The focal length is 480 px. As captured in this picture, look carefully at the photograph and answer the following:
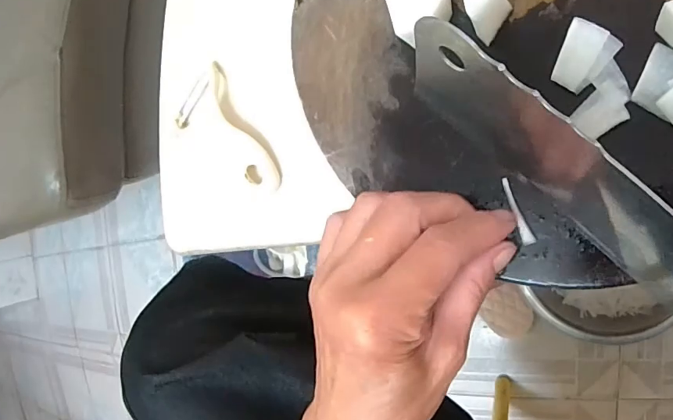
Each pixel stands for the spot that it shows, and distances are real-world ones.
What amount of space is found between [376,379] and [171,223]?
0.270 meters

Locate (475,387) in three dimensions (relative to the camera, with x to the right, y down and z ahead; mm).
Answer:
(218, 284, 709)

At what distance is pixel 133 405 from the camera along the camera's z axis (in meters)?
0.302

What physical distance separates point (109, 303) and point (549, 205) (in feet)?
4.119

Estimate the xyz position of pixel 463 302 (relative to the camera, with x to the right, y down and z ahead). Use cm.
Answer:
(5.4, 3.9, 19.8)

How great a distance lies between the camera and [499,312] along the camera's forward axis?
2.300 ft

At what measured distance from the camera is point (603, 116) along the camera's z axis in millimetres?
190

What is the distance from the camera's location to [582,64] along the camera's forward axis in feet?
0.639

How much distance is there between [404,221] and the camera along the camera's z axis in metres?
0.192

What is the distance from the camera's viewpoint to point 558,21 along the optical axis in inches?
8.13

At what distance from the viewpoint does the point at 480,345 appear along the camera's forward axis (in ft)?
2.365

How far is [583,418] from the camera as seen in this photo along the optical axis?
639 millimetres

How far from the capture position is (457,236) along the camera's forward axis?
0.185m

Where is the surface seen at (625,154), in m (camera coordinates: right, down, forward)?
(0.131, -0.031, 0.194)

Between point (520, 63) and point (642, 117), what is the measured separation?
0.064m
